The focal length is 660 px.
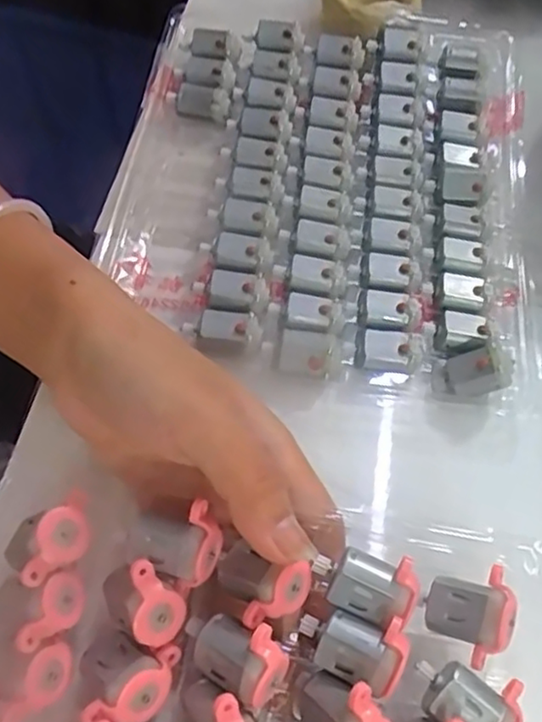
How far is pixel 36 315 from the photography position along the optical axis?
0.251 metres

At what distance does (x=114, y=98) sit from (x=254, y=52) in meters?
0.666

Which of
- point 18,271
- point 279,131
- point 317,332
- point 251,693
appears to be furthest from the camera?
point 279,131

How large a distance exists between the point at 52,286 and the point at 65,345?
0.96 inches

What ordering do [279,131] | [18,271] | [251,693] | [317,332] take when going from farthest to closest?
[279,131], [317,332], [18,271], [251,693]

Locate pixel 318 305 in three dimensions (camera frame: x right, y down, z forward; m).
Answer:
(0.022, -0.025, 0.301)

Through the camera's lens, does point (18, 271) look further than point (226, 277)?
No

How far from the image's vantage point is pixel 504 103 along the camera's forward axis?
1.235 feet

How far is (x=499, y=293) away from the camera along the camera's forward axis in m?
0.324

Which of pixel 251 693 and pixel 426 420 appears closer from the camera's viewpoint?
pixel 251 693

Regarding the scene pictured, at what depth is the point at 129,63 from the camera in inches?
37.38

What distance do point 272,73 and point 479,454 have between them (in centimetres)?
24.1

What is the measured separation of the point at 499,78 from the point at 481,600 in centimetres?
29.3

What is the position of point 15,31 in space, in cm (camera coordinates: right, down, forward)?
(-36.7, -47.5, 100.5)

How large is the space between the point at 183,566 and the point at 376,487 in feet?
0.356

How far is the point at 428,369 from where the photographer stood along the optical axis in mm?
294

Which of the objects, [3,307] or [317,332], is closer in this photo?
[3,307]

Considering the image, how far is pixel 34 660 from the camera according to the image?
20.6cm

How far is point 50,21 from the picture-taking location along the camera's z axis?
0.984 meters

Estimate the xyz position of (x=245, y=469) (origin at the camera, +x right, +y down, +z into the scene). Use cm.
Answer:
(-0.8, 3.3, 20.1)

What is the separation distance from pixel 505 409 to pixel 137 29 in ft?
2.753

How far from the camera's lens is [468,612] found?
212mm

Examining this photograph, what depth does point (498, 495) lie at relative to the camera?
278 millimetres
